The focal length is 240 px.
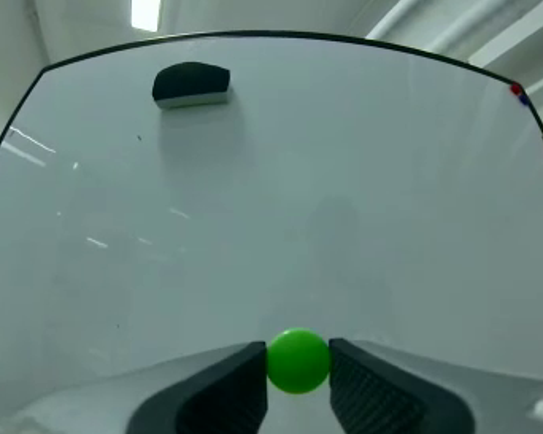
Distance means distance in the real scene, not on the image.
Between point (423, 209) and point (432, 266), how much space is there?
0.07 meters

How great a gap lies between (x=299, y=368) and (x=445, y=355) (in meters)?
0.23

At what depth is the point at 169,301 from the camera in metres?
0.24

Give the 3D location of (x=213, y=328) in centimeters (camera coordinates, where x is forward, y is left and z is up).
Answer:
(23.2, 6.1, -11.4)

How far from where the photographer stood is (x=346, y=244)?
0.26 metres

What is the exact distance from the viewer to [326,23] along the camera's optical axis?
1468 mm

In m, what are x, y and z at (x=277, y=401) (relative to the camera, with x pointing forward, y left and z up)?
(0.205, -0.003, -0.184)

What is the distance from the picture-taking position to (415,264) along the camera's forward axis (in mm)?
245

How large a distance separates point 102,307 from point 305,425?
0.26m

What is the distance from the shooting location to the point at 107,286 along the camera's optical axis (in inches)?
9.77

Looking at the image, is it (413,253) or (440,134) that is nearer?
(413,253)

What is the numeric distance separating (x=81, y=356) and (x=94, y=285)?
8.8 cm

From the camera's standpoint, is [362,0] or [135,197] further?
[362,0]

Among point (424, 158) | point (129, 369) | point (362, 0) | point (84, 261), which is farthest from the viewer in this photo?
point (362, 0)

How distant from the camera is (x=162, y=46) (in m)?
0.39

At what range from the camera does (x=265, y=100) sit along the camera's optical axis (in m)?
0.33

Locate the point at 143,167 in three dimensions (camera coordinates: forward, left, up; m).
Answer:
(0.298, 0.171, 0.065)

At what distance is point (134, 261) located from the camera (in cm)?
25.7

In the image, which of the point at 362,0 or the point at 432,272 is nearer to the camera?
the point at 432,272

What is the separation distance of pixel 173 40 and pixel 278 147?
1.136 feet

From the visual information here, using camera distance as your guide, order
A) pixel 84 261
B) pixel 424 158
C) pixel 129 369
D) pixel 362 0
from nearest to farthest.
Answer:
1. pixel 129 369
2. pixel 84 261
3. pixel 424 158
4. pixel 362 0

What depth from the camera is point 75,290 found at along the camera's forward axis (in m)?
0.25

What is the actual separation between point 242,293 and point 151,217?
14.2 cm
